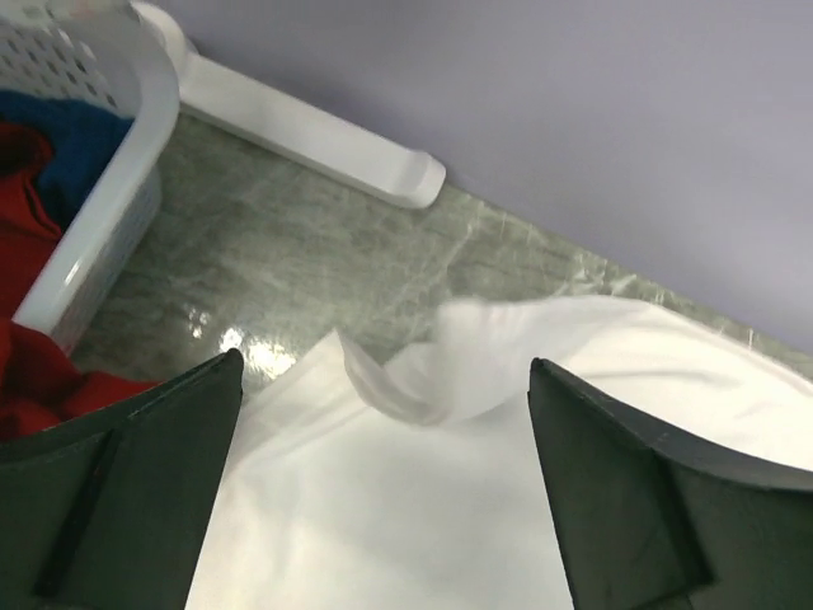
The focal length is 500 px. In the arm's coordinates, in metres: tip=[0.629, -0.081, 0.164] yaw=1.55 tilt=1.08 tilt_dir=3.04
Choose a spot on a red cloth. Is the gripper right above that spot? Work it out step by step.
Red cloth: at (43, 393)
Spot straight below the gripper: (359, 385)
Error right in the image ≈ -0.114 m
Error up in the image ≈ -0.009 m
Image right, in the arm's axes = (cos(yaw), sin(yaw)) = (cos(1.55), sin(1.55)) = (0.021, 1.000)
Image up, in the arm's axes = (-sin(yaw), cos(yaw)) = (-1.000, 0.021)
Move = error right × image right + error up × image up = -0.114 × (0.021, 1.000) + (-0.009) × (-1.000, 0.021) = (0.007, -0.114) m
New position = tip + move = (0.629, -0.081) + (0.007, -0.114) = (0.636, -0.195) m
Distance to move = √(0.007² + (-0.114)²) = 0.114 m
Lined up (within 0.02 m)? 0.114 ≥ 0.02, so no
